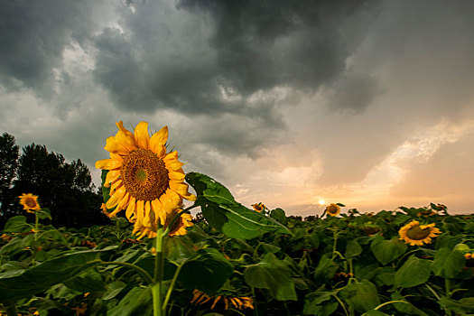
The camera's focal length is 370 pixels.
the sunflower center disc at (144, 175) aperture needed (cm) = 8.9
the green sunflower leaf at (229, 210) → the sunflower center disc at (144, 175) length (cm) = 22.8
the sunflower center disc at (144, 175) depth value (cm) = 73.1
